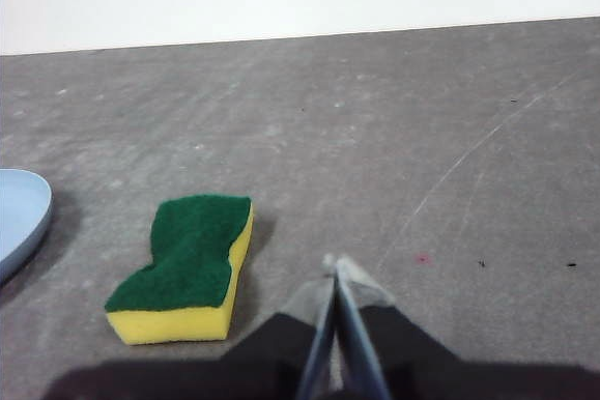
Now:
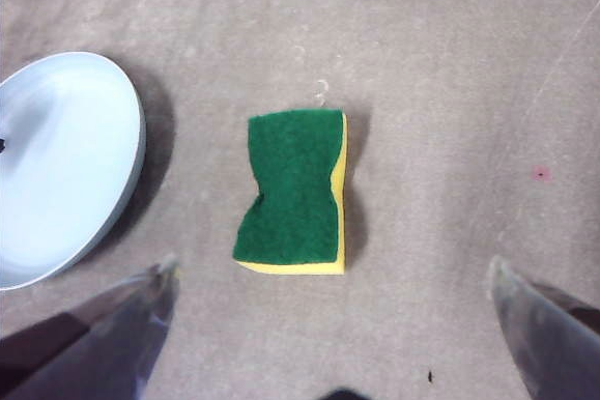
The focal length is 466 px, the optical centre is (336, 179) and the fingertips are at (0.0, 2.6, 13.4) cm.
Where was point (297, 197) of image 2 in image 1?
[193, 253]
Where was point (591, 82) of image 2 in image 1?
[456, 203]
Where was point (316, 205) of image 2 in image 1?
[211, 263]
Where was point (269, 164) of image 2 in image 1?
[171, 232]
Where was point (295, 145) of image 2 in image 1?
[202, 216]
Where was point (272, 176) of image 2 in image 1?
[171, 243]
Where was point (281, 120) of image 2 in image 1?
[192, 200]
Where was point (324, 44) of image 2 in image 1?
[243, 180]
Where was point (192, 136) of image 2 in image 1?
[92, 238]
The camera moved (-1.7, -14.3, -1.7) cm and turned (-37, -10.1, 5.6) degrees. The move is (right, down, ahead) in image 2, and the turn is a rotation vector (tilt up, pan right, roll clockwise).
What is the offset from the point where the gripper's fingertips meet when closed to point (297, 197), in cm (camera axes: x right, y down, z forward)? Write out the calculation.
Match in image 1: (193, 253)
Lens distortion: small
Corrected for the turn = (193, 253) rotated by (37, 10.1, -5.6) degrees = (264, -54)
Disparity in y = -54 - 197 = -251 px
Pixels from centre = -54 - 179 = -233 px
Depth = (focal length * move down - pixels from centre * move ahead) / disparity = (466 * (-14.3) - (-233) * (-1.7)) / (-251) = (-6663.8 - 396.1) / (-251) = -7059.9 / (-251) = 28.1 cm
Right of the camera = (x - centre x) * depth / focal length = (297 - 336) * 28.1 / 466 = -2.4 cm
Down from the camera = (y - centre y) * depth / focal length = (197 - 179) * 28.1 / 466 = 1.1 cm
From the fingertips = (right, down, depth) - fingertips = (-2.4, 1.1, 28.1) - (0.0, 2.6, 13.4) = (-2.4, -1.5, 14.7) cm
Between the fingers? no
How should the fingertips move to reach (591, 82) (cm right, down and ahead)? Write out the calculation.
Match in image 1: (456, 203)
Lens distortion: small
Corrected for the turn = (456, 203) rotated by (37, 10.1, -5.6) degrees = (575, -171)
Disparity in y = -171 - 82 = -253 px
Pixels from centre = -171 - 179 = -350 px
Depth = (focal length * move down - pixels from centre * move ahead) / disparity = (466 * (-14.3) - (-350) * (-1.7)) / (-253) = (-6663.8 - 595) / (-253) = -7258.8 / (-253) = 28.7 cm
Right of the camera: about 15.5 cm
Down from the camera: about -6.0 cm
From the fingertips = (right, down, depth) - fingertips = (15.5, -6.0, 28.7) - (0.0, 2.6, 13.4) = (15.5, -8.6, 15.3) cm
Between the fingers? no
